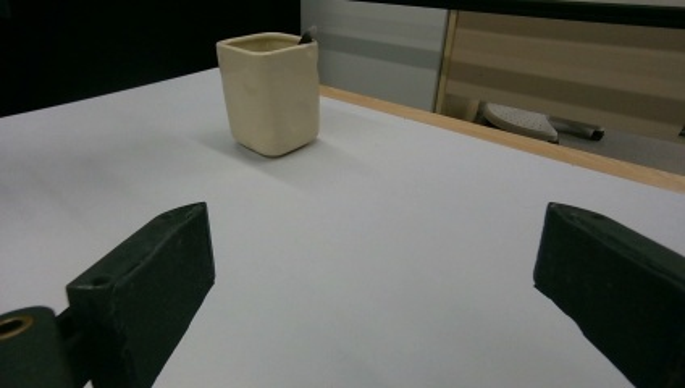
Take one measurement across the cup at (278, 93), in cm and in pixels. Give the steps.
True size ~ 9.6 cm
Opposite edges: (225, 96), (319, 92)
Apparent size = sqrt((319 - 225)**2 + (96 - 92)**2) = 94 px
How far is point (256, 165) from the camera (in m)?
0.358
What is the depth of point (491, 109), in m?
1.917
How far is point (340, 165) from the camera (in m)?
0.360
